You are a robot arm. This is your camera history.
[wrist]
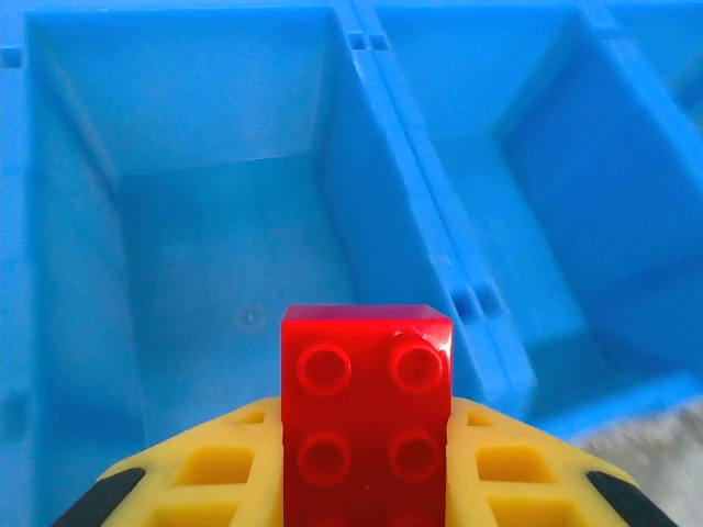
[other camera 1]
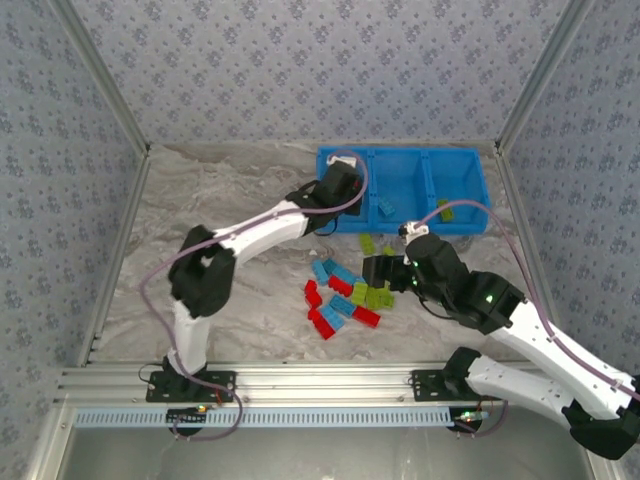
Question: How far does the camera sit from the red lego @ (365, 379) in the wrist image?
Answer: ~7.7 centimetres

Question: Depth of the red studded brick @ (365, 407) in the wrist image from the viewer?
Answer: ~7.7 centimetres

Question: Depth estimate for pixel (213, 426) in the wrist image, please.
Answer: ~7.7 centimetres

